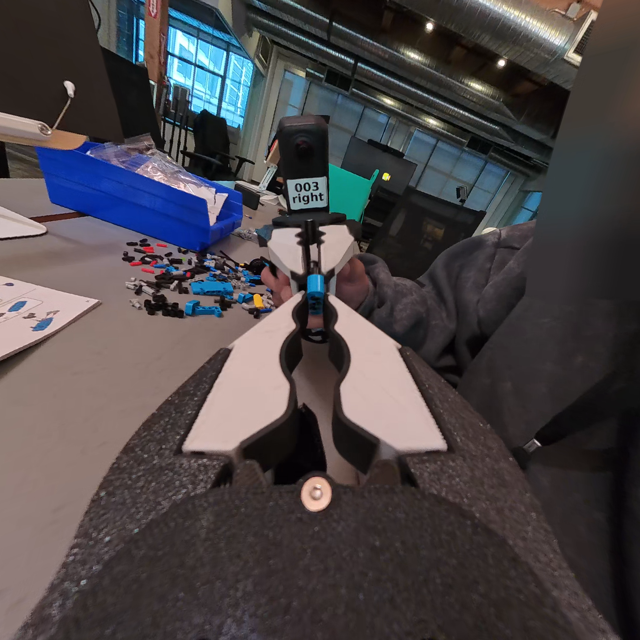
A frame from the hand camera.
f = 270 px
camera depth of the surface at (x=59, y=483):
16 centimetres
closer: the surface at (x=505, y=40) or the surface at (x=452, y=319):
the surface at (x=452, y=319)
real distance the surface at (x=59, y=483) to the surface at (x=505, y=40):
423 centimetres
